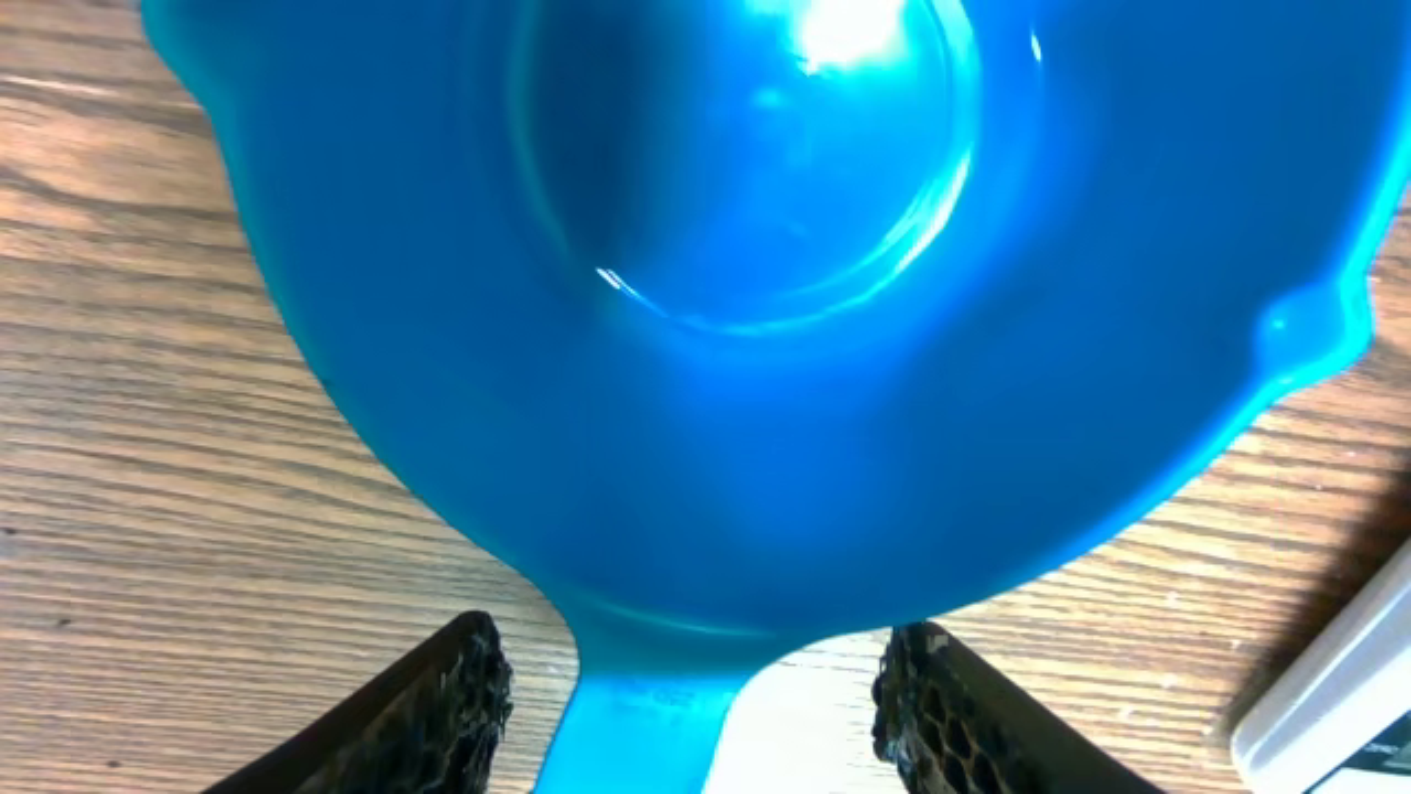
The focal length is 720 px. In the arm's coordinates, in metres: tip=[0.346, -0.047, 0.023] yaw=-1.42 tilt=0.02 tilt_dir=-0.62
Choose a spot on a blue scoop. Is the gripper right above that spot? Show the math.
Blue scoop: pixel (796, 294)
Spot straight below the gripper: (699, 651)
Gap right in the image ≈ 0.014 m
Gap up in the image ≈ 0.041 m
Image right, in the arm's axes = (cos(yaw), sin(yaw)) = (cos(-1.42), sin(-1.42)) = (0.150, -0.989)
Image up, in the arm's axes = (-sin(yaw), cos(yaw)) = (0.989, 0.150)
Move = gap right * image right + gap up * image up = 0.014 * (0.150, -0.989) + 0.041 * (0.989, 0.150) = (0.043, -0.008) m
Goal = tip + move = (0.346, -0.047) + (0.043, -0.008) = (0.389, -0.055) m
Distance to move = sqrt(0.043^2 + (-0.008)^2) = 0.044 m
Lined up (within 0.02 m)? 0.044 >= 0.02, so no
